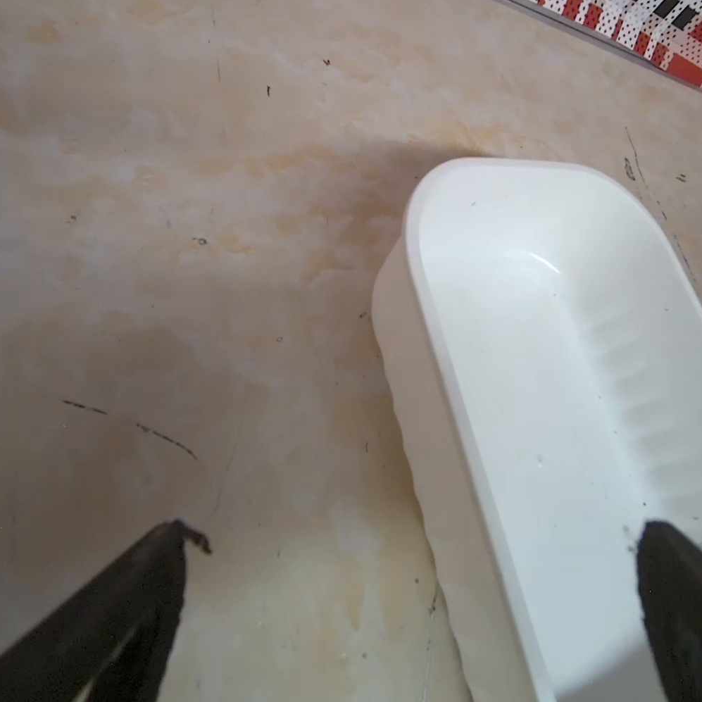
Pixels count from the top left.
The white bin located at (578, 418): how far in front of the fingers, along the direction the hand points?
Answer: Estimated 13.4 centimeters.
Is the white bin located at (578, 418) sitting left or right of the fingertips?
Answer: I'd say right.
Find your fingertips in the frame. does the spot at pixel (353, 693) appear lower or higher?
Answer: The spot at pixel (353, 693) is lower in the frame.
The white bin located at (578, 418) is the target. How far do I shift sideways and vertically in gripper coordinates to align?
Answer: It's 9.5 centimeters to the right and 8.9 centimeters down.
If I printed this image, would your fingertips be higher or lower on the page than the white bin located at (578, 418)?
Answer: The fingertips are lower in the image.
